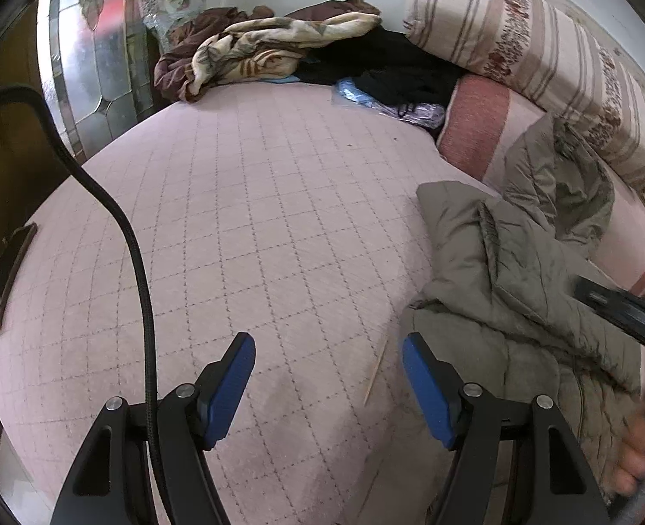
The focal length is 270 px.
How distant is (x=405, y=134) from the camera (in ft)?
1.492

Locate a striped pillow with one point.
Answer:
[546, 65]

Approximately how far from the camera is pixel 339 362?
0.647 feet

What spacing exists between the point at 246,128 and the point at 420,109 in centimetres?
36.6

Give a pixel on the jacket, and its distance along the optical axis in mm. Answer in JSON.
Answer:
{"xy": [516, 272], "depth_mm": 207}

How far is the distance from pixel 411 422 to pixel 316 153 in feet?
1.141

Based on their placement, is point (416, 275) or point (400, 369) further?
point (416, 275)

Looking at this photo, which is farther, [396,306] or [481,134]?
[481,134]

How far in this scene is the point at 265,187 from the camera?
0.999 ft

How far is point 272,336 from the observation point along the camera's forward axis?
201 millimetres

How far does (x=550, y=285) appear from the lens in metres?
0.207

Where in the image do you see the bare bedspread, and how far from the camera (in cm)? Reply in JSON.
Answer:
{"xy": [244, 194], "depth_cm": 29.2}

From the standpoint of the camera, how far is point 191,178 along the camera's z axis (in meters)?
0.298

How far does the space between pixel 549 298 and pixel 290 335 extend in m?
0.259

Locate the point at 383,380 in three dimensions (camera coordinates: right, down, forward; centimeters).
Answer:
(4.8, 9.4, 19.4)

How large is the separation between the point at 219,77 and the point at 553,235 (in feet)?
2.378

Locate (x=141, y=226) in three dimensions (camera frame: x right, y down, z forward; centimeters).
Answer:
(-20.0, -4.0, 24.2)

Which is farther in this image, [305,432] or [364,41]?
[364,41]

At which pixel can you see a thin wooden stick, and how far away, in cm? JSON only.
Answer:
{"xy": [376, 371], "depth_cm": 19.7}

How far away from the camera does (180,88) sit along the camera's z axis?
1.286 feet

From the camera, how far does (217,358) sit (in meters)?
0.182
